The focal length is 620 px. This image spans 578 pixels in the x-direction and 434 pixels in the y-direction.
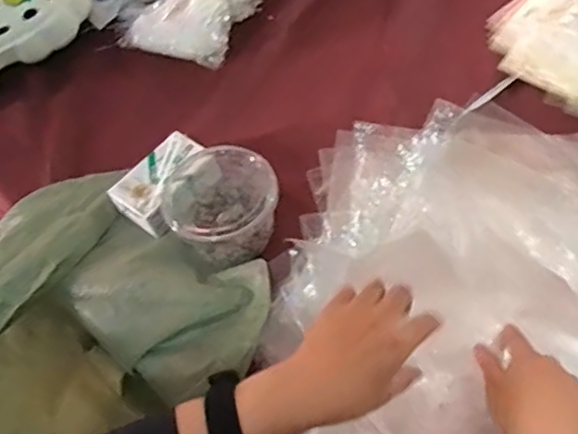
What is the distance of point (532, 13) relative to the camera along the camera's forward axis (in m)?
0.759

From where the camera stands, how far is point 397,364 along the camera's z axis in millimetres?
440

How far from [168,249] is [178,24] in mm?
310

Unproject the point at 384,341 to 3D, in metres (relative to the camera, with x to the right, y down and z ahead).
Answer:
(0.069, 0.090, 0.442)

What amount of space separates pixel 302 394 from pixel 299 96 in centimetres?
44.1

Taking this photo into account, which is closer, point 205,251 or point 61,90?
point 205,251

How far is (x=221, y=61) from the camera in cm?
80.5

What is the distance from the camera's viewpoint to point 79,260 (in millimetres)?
672

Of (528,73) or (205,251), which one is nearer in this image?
(205,251)

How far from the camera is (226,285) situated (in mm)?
625

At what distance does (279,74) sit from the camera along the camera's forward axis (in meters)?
0.795

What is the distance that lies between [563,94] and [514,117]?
0.195 ft

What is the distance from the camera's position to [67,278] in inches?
26.12

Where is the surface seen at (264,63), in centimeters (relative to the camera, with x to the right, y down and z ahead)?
(-3.0, -19.8, 80.5)

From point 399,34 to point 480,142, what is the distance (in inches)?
8.35

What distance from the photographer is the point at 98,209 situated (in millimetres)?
700

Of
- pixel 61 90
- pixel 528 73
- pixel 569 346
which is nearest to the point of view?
pixel 569 346

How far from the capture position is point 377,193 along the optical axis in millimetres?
656

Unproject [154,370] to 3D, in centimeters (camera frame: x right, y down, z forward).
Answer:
(-13.0, 15.0, 61.0)

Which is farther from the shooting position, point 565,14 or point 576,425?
point 565,14

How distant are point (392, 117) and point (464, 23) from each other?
17.2 cm

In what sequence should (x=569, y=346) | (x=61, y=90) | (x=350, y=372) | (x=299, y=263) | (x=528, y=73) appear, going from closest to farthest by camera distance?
(x=350, y=372)
(x=569, y=346)
(x=299, y=263)
(x=528, y=73)
(x=61, y=90)

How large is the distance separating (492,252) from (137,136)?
1.499 ft
